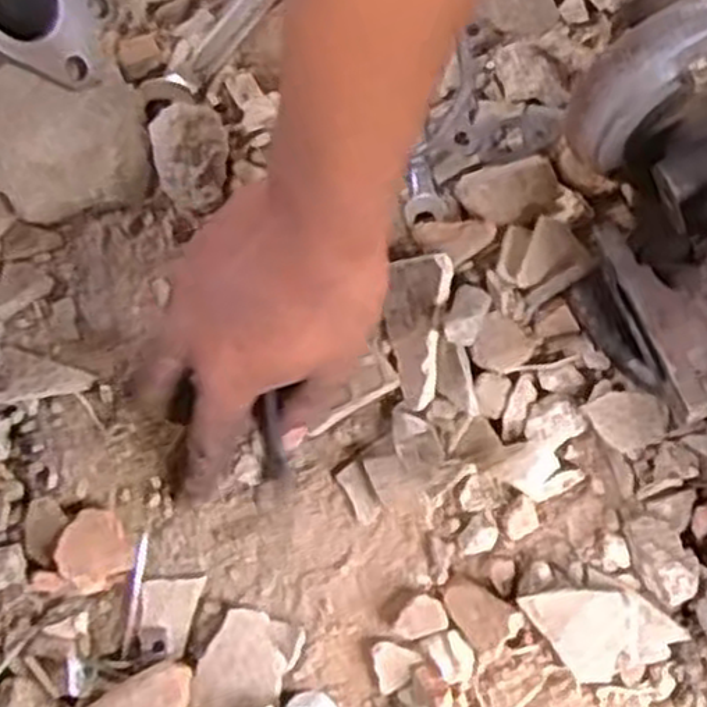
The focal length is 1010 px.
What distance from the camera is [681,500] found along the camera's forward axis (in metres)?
0.47

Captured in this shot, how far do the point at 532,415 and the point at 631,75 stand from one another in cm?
18.6

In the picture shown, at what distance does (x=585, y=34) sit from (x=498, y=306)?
0.514 feet

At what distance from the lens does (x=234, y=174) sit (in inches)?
20.91

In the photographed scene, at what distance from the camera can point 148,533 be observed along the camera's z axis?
517 millimetres

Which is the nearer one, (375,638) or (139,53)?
(375,638)

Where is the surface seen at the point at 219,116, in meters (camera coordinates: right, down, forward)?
(-0.067, -0.121, 0.520)

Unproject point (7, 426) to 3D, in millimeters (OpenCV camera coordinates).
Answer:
(-163, 33, 532)

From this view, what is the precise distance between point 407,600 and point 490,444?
81 millimetres

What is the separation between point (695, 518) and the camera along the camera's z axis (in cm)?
47.5

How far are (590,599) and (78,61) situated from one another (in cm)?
34.7

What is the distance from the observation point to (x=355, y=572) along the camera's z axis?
0.50 meters

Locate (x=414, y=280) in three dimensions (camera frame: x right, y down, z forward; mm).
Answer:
(30, -36, 499)

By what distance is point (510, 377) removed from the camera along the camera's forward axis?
0.49 m

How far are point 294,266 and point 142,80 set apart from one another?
0.18m

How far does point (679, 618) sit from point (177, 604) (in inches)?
9.22

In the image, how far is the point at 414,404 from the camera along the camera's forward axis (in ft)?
1.63

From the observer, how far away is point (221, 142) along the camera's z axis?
20.61 inches

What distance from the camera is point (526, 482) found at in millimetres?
477
